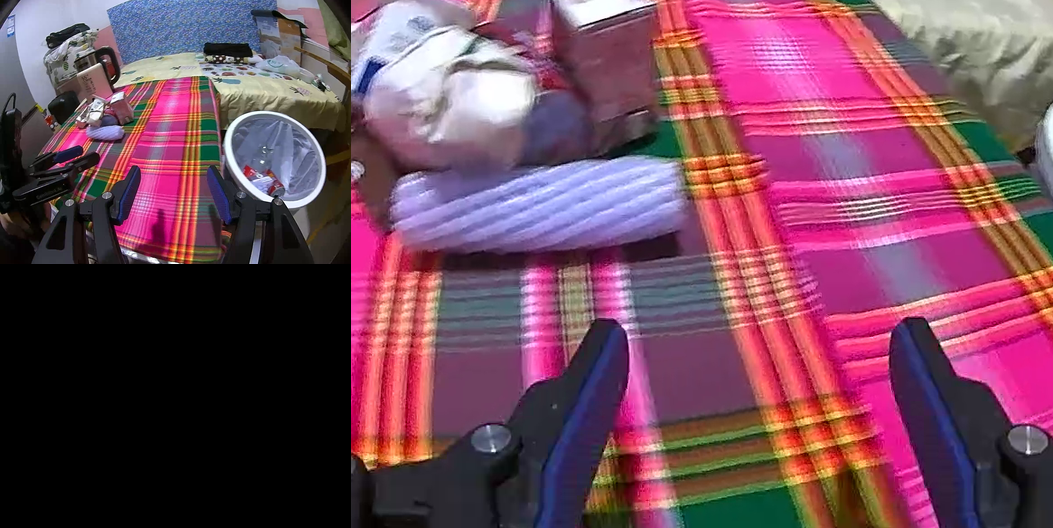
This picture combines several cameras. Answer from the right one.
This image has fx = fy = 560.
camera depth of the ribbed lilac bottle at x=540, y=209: 8 in.
